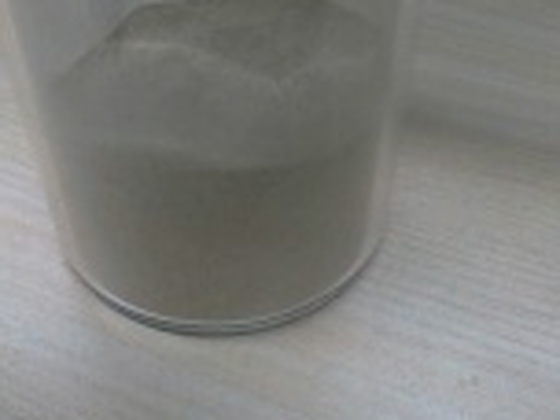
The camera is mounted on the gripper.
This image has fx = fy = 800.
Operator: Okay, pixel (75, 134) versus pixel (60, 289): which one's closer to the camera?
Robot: Pixel (75, 134)
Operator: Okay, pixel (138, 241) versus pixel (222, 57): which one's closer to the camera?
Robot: Pixel (222, 57)
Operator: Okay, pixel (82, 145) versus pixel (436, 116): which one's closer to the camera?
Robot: Pixel (82, 145)
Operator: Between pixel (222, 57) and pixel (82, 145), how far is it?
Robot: 3.6 centimeters
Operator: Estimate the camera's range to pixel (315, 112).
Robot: 14.5 centimeters
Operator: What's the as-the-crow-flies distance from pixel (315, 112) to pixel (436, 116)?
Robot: 10.2 centimeters
